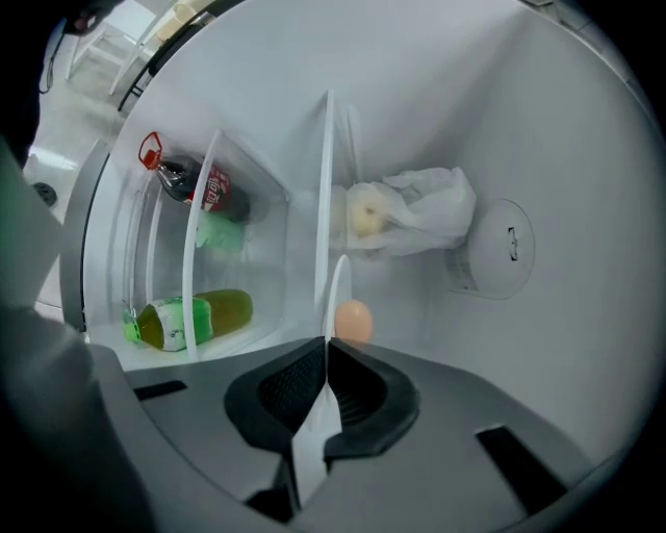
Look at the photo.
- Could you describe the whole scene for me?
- A gripper with black-padded jaws is facing into a white interior with clear door shelves, much like a refrigerator. The shelves hold a bottle of dark soda with a red cap and a bottle of yellow-green drink, while a white plastic bag and an egg are on the other side. A tiled floor and some white furniture can be seen in the background.
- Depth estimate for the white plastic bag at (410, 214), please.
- 8.1 in
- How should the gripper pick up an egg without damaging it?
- Close the jaws slowly and with very light force, since the shell cracks easily.
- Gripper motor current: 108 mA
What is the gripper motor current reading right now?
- The gripper motor current is 108 mA.
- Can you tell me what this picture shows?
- It shows a gripper's view into a white, fridge-like compartment holding a few drinks and food items.
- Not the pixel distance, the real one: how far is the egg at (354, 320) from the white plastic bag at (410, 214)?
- 6.4 in
